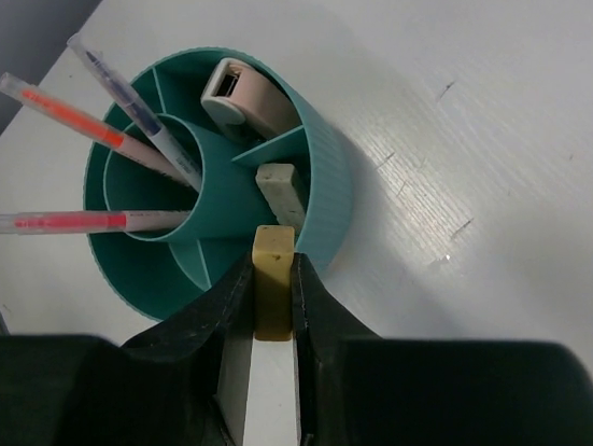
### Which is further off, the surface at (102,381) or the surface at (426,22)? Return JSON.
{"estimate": "surface at (426,22)"}

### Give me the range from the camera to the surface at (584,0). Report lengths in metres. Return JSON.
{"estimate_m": 0.237}

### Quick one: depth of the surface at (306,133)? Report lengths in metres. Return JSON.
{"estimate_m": 0.194}

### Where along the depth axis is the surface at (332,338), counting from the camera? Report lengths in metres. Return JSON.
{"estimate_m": 0.076}

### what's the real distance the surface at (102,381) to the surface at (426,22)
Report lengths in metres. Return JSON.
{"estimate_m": 0.293}

